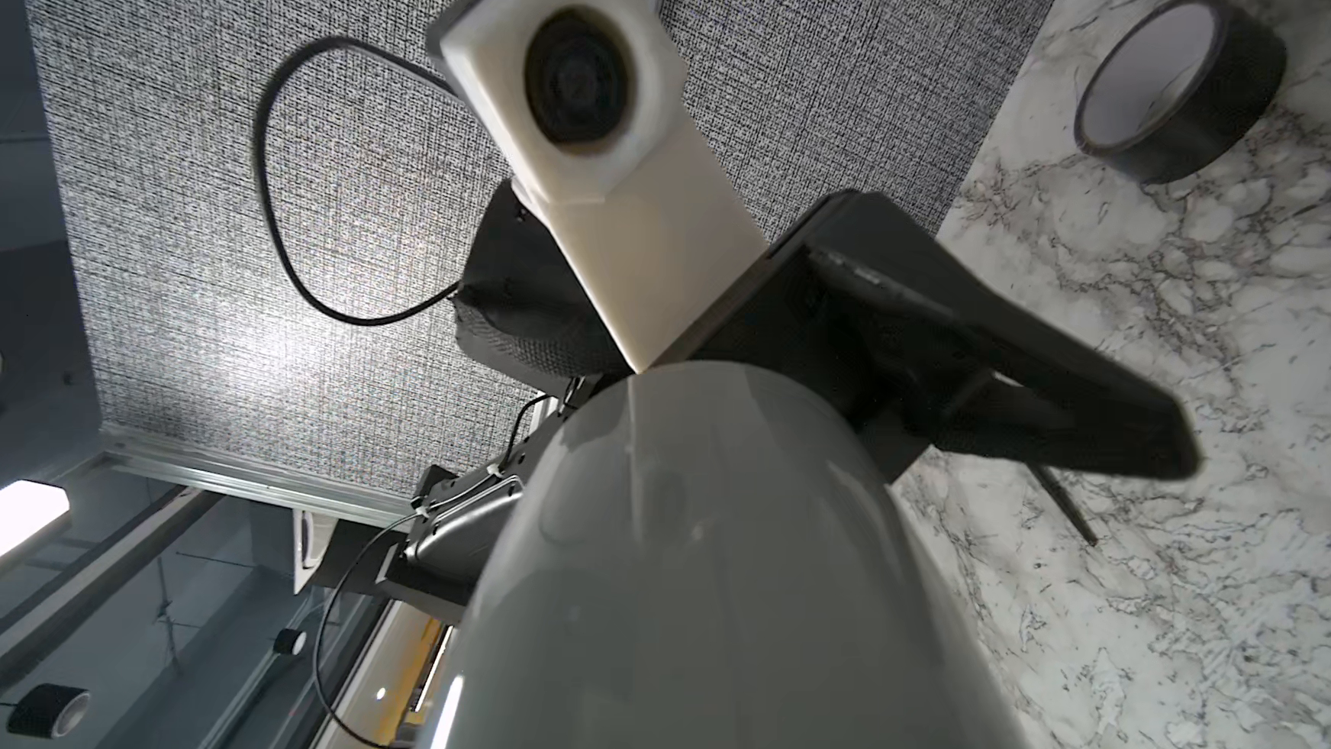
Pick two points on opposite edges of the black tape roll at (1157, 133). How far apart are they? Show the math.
Real size ≈ 10.2 cm
Edges: (1117, 45), (1238, 139)
Apparent size = √((1238 − 1117)² + (139 − 45)²) = 153 px
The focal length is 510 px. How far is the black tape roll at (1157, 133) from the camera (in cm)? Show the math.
Distance from the camera = focal length × real size / apparent size = 510 × 10.2 / 153 = 34.0 cm
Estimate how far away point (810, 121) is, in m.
0.602
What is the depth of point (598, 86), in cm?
10.1
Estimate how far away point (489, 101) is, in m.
0.089
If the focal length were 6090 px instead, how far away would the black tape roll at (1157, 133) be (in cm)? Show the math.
Distance from the camera = focal length × real size / apparent size = 6090 × 10.2 / 153 = 406.0 cm
